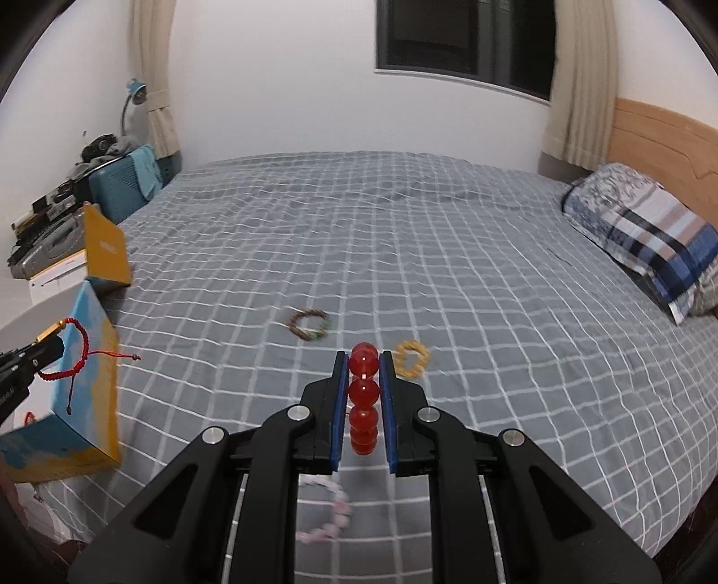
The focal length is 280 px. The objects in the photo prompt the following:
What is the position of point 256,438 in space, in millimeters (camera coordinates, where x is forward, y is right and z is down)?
(64, -30, 40)

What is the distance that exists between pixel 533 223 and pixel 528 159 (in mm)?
542

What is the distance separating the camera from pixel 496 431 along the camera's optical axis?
244 mm

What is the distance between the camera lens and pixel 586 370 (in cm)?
28.7

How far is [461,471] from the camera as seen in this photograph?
0.178ft

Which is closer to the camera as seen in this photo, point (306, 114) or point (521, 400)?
point (521, 400)

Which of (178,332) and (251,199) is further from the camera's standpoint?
(251,199)

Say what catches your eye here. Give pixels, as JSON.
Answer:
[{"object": "red bead bracelet", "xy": [364, 395]}]

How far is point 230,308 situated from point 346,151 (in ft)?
3.01

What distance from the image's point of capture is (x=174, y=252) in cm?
54.5

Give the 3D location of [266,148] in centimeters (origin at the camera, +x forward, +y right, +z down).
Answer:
(103.7, -43.9, -63.3)

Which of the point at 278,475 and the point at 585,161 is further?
the point at 585,161

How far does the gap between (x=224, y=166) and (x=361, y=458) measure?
3.977ft

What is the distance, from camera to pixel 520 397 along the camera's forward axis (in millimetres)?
274

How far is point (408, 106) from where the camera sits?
0.93 metres

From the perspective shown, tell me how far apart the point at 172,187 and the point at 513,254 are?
125.1 cm

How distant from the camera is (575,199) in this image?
71.8 centimetres

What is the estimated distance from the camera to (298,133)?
1005 mm
